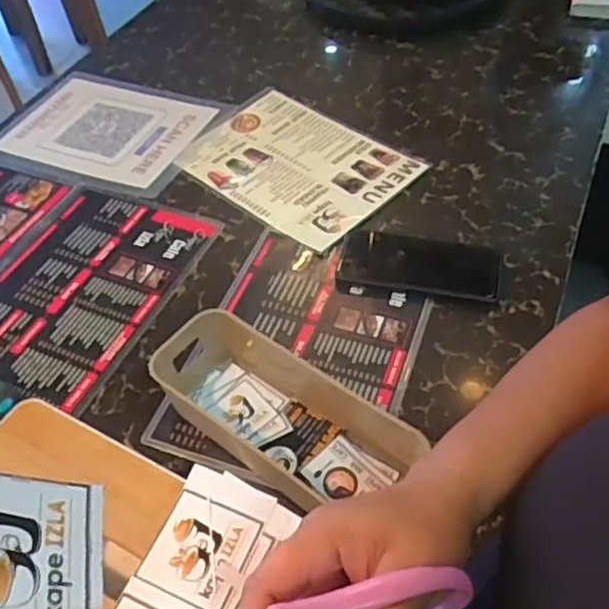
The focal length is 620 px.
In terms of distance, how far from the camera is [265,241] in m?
0.735

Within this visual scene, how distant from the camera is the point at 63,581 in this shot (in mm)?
208

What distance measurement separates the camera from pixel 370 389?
1.957 ft

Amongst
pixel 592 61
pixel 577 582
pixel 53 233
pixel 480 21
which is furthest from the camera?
pixel 480 21

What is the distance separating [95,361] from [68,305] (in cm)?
9.0

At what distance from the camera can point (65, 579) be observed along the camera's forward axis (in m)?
0.209

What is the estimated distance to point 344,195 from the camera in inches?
30.89

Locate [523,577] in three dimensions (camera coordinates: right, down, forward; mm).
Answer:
(93, 116, 264)

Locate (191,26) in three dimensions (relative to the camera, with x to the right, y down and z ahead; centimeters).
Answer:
(-20.5, -50.7, 113.1)

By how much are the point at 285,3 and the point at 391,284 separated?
885 millimetres

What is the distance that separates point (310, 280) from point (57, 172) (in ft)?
1.385

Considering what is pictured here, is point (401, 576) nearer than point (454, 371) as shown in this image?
Yes

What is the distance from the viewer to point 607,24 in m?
1.099

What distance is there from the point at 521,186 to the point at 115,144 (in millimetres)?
572

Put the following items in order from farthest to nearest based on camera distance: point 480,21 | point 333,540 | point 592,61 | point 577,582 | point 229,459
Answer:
point 480,21 → point 592,61 → point 229,459 → point 333,540 → point 577,582

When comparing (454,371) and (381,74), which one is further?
(381,74)

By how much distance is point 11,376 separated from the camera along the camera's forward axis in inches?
25.10

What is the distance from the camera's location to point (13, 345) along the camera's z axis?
663 mm

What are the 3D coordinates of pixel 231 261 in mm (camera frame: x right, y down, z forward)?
(-85, -50, 725)

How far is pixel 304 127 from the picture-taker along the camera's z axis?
0.894 meters

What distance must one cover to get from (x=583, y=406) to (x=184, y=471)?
357mm

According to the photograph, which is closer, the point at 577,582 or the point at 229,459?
the point at 577,582

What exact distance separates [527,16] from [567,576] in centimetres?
115.6
